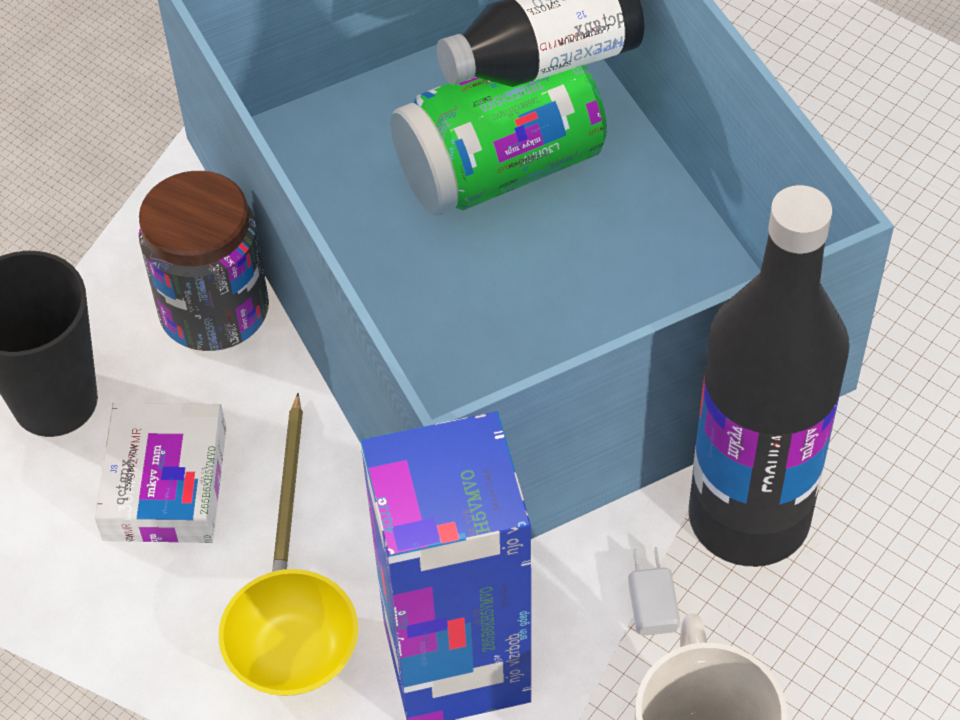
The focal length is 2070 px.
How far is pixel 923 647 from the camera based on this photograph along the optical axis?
1.229m

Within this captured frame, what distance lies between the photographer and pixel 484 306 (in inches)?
54.04

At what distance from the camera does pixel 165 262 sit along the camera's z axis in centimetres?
128.8

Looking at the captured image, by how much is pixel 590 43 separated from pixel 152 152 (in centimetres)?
108.2

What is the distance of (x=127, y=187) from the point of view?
7.557 ft

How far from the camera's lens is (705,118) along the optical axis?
136.7cm

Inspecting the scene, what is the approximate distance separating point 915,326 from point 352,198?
0.390 meters

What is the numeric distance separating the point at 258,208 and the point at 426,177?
123mm

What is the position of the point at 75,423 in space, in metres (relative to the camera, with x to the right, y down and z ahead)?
(-0.258, 0.040, 1.321)

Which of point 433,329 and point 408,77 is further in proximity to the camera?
point 408,77

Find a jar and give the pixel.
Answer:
(495, 136)

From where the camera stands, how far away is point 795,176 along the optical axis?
127.5 centimetres

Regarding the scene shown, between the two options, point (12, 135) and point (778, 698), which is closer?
point (778, 698)

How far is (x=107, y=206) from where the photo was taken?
2.289m

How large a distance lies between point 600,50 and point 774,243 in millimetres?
345

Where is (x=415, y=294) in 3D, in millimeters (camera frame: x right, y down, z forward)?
(-43, -44, 1379)

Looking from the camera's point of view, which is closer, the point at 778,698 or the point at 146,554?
the point at 778,698

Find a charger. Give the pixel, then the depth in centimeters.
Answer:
(653,599), 123.3 centimeters

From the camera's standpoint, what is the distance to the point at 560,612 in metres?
1.247
